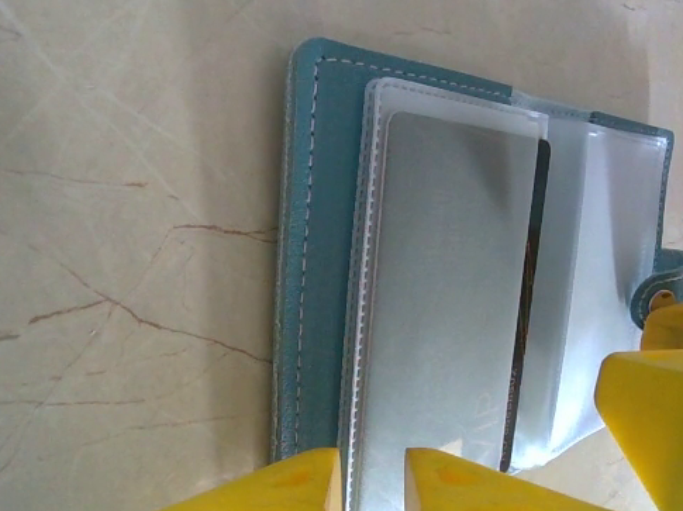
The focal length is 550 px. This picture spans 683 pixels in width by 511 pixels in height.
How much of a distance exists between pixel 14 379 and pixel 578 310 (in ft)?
0.449

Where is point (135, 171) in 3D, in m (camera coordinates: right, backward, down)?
(-0.030, -0.082, -0.012)

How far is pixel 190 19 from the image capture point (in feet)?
0.277

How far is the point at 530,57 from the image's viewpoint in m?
0.139

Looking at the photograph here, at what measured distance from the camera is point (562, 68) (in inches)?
5.89

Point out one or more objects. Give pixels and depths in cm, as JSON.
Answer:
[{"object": "card holder", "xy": [320, 252], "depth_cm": 9.7}]

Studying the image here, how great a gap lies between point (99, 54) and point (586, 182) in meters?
0.122

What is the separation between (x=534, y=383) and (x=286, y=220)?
87 mm

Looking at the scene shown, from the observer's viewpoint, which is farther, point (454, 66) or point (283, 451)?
point (454, 66)

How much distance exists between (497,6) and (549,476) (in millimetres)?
143

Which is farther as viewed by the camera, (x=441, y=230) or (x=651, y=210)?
(x=651, y=210)

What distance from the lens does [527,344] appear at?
139mm

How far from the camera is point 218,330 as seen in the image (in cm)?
9.4

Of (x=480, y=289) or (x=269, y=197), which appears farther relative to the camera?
(x=480, y=289)

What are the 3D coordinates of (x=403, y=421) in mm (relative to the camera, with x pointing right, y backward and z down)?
(13, -111, 34)

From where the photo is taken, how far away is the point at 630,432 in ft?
0.397

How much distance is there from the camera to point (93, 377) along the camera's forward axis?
0.082 meters

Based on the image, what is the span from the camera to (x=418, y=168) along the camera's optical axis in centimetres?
10.3
